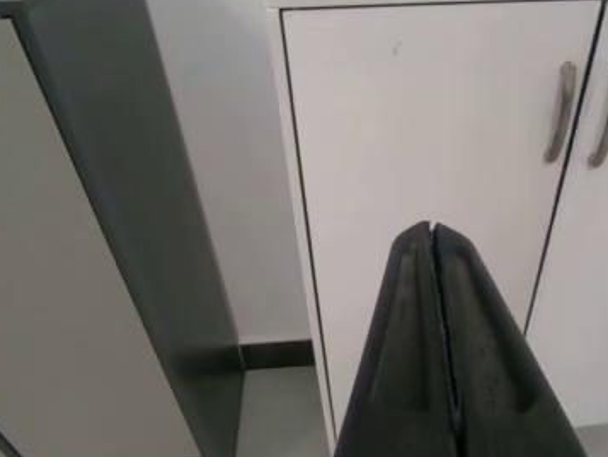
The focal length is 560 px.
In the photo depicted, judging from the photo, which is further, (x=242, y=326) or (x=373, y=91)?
(x=242, y=326)

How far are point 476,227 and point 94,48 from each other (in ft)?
1.229

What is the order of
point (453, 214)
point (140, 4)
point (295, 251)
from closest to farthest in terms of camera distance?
point (453, 214), point (140, 4), point (295, 251)

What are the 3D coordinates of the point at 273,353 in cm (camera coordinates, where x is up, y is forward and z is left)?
(-22.7, 103.5, 5.5)

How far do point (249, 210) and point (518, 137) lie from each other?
46.2 cm

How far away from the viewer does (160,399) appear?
0.702m

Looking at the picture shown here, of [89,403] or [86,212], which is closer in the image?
[86,212]

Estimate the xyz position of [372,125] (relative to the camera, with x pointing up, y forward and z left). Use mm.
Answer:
(84, 467, -56)

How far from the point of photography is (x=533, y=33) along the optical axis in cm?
41.5

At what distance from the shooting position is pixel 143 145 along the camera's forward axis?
63.3 centimetres

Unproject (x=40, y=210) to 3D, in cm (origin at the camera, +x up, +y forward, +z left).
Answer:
(1.4, 52.6, 22.4)

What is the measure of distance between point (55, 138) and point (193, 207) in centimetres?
32.3

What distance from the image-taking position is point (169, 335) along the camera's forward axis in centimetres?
66.3

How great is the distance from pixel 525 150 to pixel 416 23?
15.1 centimetres

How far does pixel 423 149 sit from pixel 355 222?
9.6 centimetres

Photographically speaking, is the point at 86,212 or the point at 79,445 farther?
the point at 79,445

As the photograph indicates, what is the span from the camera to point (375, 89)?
0.447 metres

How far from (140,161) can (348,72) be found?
273mm

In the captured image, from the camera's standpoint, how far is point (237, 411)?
967 millimetres

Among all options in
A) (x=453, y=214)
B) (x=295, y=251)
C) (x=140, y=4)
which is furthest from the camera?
(x=295, y=251)

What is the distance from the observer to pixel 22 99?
46.2 cm

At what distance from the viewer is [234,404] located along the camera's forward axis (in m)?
0.956

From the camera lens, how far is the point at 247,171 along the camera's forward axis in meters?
0.809
